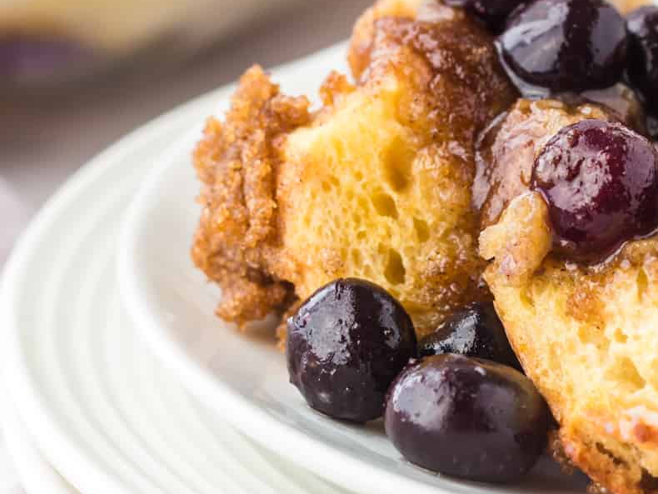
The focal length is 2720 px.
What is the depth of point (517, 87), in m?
0.273
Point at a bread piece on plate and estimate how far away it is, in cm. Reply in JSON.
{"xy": [625, 340], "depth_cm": 24.4}
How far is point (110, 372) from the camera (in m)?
0.269
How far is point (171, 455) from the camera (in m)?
0.254
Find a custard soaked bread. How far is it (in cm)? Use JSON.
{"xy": [356, 175], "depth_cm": 26.7}
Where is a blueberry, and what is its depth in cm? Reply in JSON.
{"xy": [468, 418], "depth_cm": 24.2}
